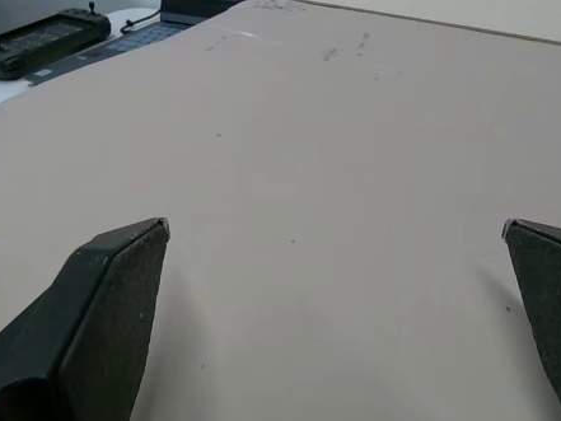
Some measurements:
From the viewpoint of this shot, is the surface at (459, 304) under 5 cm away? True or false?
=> False
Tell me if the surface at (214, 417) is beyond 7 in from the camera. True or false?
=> False
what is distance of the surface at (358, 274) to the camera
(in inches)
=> Close to 5.1 in.
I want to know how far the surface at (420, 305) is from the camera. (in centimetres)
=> It's 12.0 cm away.
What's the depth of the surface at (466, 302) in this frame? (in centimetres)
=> About 11.9 cm from the camera.
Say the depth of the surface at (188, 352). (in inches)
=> Maybe 4.4 in.
